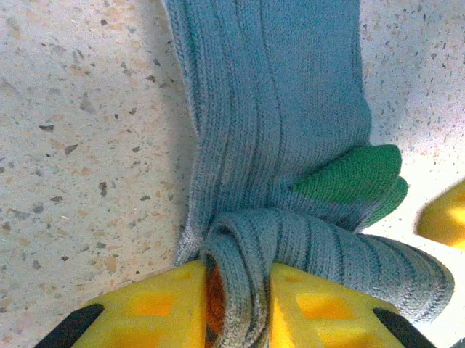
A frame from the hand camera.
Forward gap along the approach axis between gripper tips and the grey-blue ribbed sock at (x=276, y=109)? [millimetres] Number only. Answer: 28
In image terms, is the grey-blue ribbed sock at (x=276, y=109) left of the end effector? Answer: no
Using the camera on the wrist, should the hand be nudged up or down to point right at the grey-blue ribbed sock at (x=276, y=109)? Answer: up
